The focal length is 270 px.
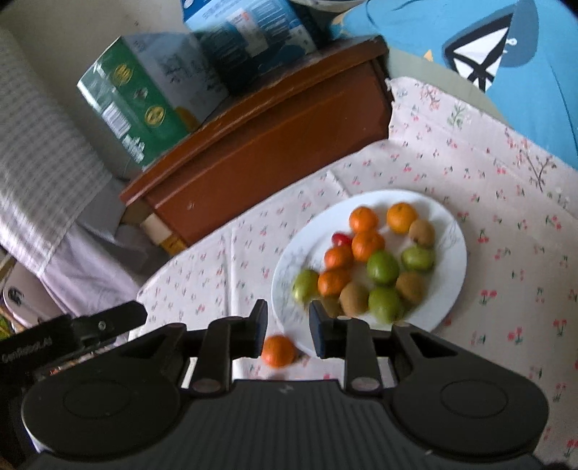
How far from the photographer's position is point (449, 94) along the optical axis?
0.220 m

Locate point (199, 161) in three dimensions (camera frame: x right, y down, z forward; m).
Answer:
(-0.132, -0.126, 0.387)

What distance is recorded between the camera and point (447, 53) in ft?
0.582

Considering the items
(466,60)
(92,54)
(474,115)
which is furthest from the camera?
(92,54)

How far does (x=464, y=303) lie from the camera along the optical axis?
0.182 meters

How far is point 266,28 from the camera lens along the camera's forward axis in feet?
1.385

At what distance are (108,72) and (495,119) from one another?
18.57 inches

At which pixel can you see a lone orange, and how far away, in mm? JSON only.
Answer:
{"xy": [278, 351], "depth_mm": 226}

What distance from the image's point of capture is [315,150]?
405mm

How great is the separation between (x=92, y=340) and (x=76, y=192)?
0.581m

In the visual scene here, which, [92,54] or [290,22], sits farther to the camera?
[92,54]

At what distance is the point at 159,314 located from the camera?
1.308 feet

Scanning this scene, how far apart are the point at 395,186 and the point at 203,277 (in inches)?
12.07

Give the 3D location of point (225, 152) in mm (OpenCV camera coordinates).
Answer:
(-90, -136, 386)

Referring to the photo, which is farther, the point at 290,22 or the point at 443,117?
the point at 290,22

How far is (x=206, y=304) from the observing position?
35.6 centimetres

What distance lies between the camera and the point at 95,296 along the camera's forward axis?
562 mm

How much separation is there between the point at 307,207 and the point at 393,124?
187mm

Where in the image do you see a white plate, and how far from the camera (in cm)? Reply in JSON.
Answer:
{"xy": [453, 260], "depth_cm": 20.0}
